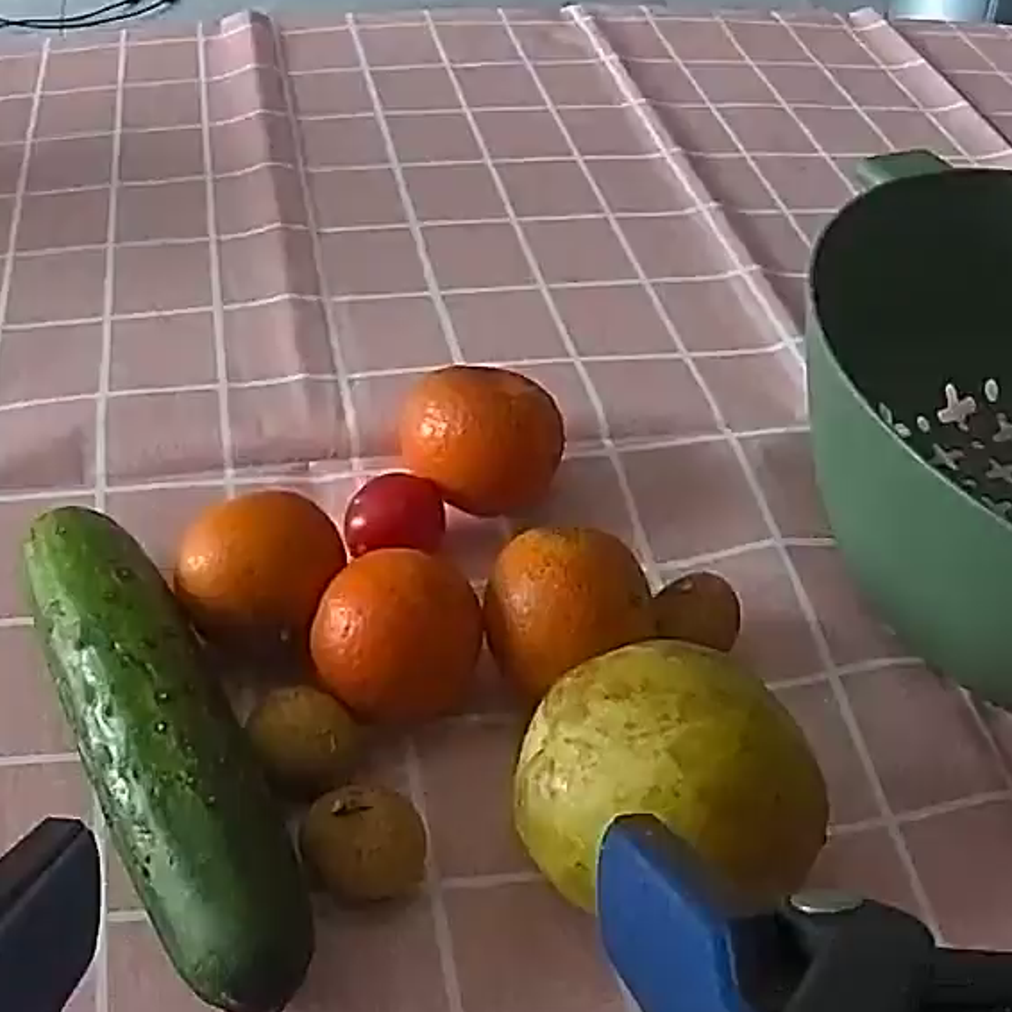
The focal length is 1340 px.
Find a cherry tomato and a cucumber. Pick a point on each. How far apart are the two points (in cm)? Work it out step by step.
Cherry tomato: pixel (392, 506), depth ≈ 36.0 cm
Cucumber: pixel (163, 750), depth ≈ 28.4 cm
Offset in the image plane ≈ 7.5 cm
Depth offset = 36.0 - 28.4 = 7.6 cm
Distance = sqrt(offset in the image plane^2 + depth offset^2) = sqrt(7.5^2 + 7.6^2) = 10.7 cm
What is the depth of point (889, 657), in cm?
34.4
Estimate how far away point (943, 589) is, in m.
0.295
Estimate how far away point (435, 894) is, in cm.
29.9
